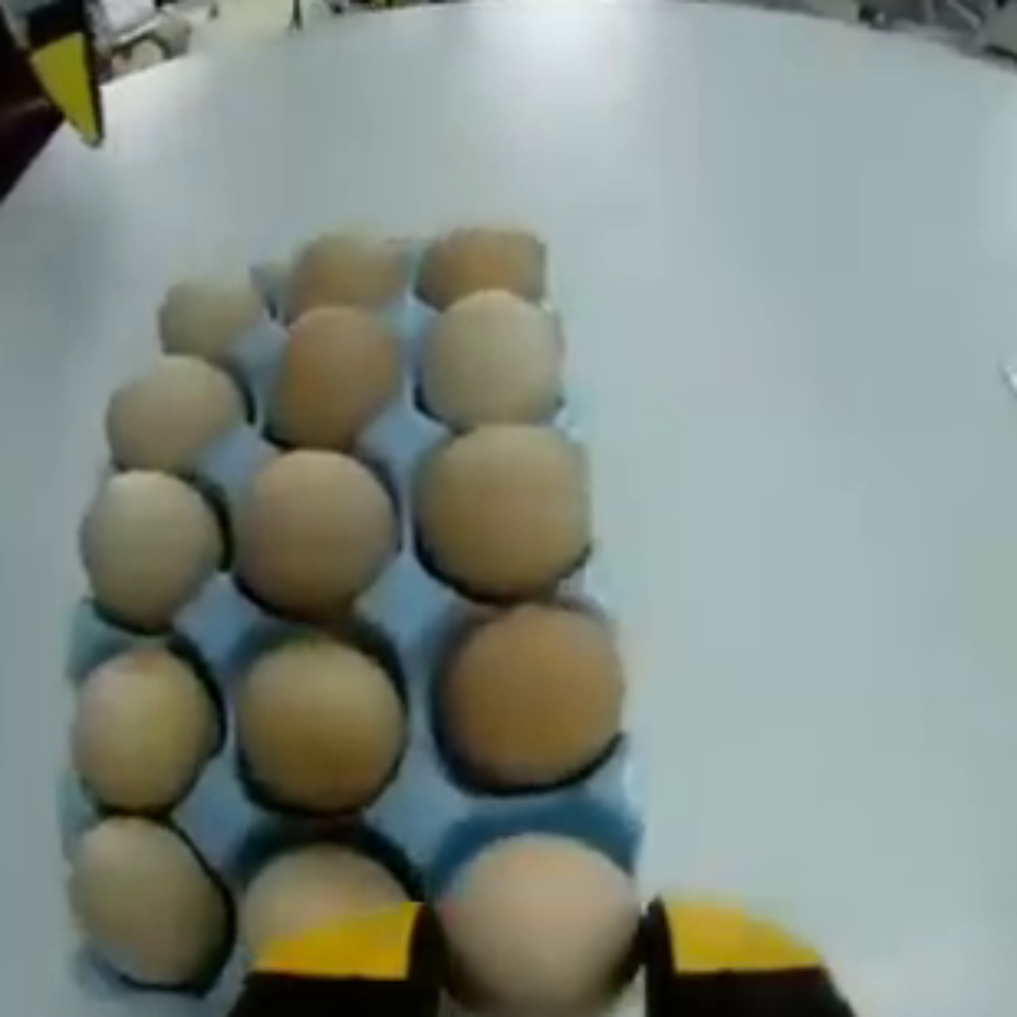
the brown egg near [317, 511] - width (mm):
39
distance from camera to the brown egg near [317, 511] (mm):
147
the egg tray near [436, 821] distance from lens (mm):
138
